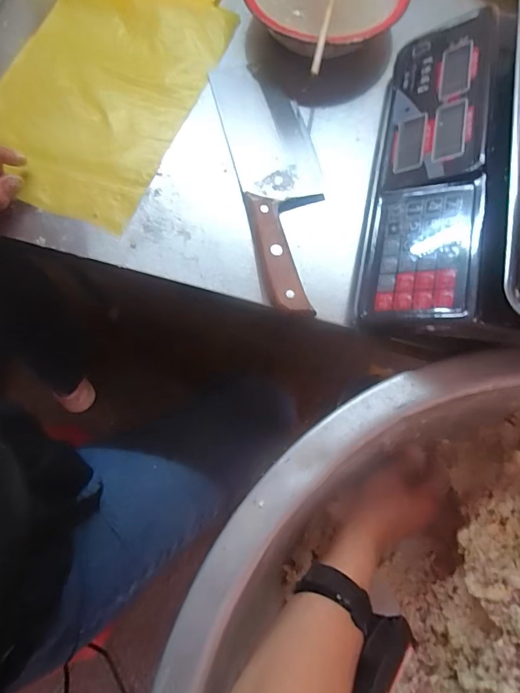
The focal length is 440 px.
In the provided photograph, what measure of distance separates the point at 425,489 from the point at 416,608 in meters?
0.139

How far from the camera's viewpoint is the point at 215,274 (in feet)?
1.379

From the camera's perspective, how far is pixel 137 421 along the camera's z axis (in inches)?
42.79

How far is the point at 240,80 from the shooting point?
1.583ft

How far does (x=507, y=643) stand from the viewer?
0.369 metres

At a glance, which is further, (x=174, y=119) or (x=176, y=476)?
(x=176, y=476)

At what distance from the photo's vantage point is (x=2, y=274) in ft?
2.767

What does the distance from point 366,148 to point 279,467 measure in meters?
0.365

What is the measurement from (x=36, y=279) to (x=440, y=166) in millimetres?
760

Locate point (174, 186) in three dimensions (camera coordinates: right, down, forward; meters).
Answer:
(-0.086, -0.162, 0.447)

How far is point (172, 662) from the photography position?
0.995 ft

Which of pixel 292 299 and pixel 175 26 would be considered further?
pixel 175 26

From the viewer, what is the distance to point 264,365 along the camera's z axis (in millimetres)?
1012

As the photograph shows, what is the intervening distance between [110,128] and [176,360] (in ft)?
2.066

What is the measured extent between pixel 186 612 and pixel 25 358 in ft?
2.739

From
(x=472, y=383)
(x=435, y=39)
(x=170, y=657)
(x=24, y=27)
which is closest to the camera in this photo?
(x=170, y=657)

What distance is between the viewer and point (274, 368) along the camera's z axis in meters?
1.008

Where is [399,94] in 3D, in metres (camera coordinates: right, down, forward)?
(0.139, -0.252, 0.443)

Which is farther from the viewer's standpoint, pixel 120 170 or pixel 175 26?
pixel 175 26

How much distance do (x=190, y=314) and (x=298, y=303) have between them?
2.021 feet

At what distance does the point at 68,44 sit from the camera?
499 mm

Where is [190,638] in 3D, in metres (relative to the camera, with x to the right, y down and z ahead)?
(-0.048, 0.202, 0.307)

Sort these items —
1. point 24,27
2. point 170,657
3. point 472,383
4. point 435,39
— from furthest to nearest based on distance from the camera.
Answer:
point 24,27
point 435,39
point 472,383
point 170,657
